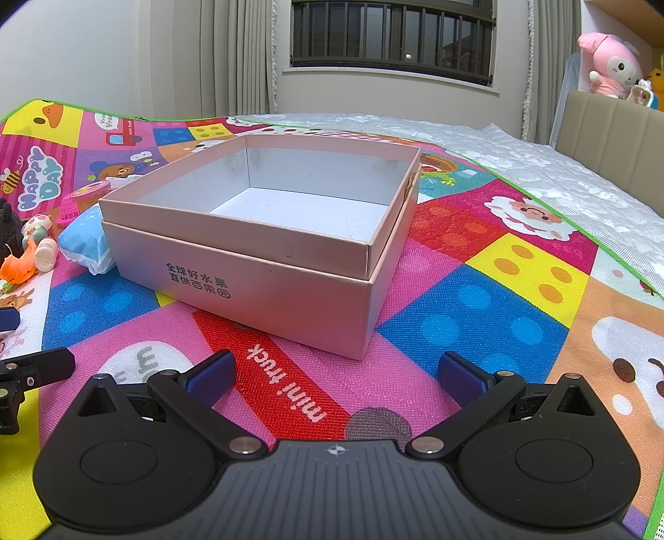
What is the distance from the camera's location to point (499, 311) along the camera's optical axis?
0.182m

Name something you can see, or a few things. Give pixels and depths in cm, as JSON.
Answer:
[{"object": "blue tissue pack", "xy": [85, 245], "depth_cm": 17.9}, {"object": "white quilt", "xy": [540, 166], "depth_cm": 63.0}, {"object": "pink cardboard box", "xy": [266, 295], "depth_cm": 13.2}]

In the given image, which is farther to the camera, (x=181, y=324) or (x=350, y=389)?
(x=181, y=324)

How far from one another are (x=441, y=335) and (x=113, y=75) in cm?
155.5

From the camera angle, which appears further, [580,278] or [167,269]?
[580,278]

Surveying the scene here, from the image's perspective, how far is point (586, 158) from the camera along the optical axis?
85.6 centimetres

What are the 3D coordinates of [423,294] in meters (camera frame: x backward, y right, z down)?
(-0.196, 0.056, 0.011)

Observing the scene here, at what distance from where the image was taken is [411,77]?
5.584 ft

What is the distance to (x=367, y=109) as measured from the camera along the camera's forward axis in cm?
184.5

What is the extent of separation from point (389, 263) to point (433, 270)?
0.083 m

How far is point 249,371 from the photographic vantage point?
0.465 feet

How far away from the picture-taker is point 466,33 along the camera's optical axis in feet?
4.951

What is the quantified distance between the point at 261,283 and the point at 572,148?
142.1cm

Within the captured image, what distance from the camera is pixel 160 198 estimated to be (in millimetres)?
200

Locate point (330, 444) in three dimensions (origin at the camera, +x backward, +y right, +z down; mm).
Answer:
(-57, -1, 34)

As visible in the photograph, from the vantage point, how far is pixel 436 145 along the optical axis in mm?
605

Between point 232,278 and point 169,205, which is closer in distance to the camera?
point 232,278

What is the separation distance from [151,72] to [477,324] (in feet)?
5.744
